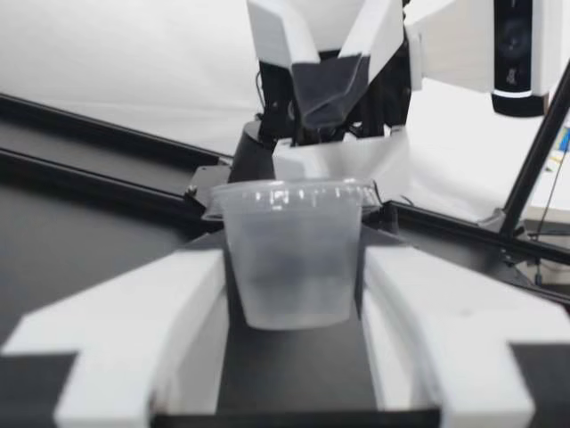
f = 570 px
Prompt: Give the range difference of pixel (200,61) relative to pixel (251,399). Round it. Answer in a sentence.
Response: The distance from the camera to pixel (200,61) minus the distance to pixel (251,399) comes out to 45 centimeters.

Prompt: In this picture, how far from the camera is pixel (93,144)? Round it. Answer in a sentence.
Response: From the viewpoint of this photo, pixel (93,144) is 68 centimeters away.

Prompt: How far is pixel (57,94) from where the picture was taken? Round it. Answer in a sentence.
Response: From the lens, pixel (57,94) is about 79 centimeters away.

